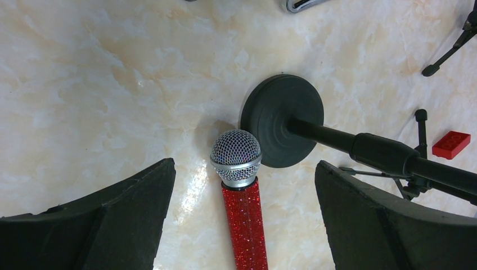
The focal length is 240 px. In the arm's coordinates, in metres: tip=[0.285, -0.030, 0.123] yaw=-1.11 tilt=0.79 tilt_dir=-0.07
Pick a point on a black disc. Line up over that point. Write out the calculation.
Black disc: pixel (283, 98)
Spot straight below the gripper: (192, 133)
Error right in the image ≈ 0.096 m
Error up in the image ≈ 0.035 m
Image right, in the arm's axes = (cos(yaw), sin(yaw)) = (cos(-1.11), sin(-1.11)) = (0.445, -0.896)
Image up, in the arm's axes = (-sin(yaw), cos(yaw)) = (0.896, 0.445)
Move = error right * image right + error up * image up = 0.096 * (0.445, -0.896) + 0.035 * (0.896, 0.445) = (0.074, -0.070) m
Goal = tip + move = (0.285, -0.030) + (0.074, -0.070) = (0.359, -0.100) m
Distance to move = sqrt(0.074^2 + (-0.070)^2) = 0.102 m
Already lined up (within 0.02 m)? 0.102 >= 0.02, so no
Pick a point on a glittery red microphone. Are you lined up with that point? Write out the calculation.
Glittery red microphone: pixel (235, 156)
Spot straight below the gripper: (192, 133)
Error right in the image ≈ 0.027 m
Error up in the image ≈ -0.015 m
Image right, in the arm's axes = (cos(yaw), sin(yaw)) = (cos(-1.11), sin(-1.11)) = (0.445, -0.896)
Image up, in the arm's axes = (-sin(yaw), cos(yaw)) = (0.896, 0.445)
Move = error right * image right + error up * image up = 0.027 * (0.445, -0.896) + (-0.015) * (0.896, 0.445) = (-0.001, -0.031) m
Goal = tip + move = (0.285, -0.030) + (-0.001, -0.031) = (0.284, -0.061) m
Distance to move = sqrt((-0.001)^2 + (-0.031)^2) = 0.031 m
Lined up (within 0.02 m)? 0.031 >= 0.02, so no
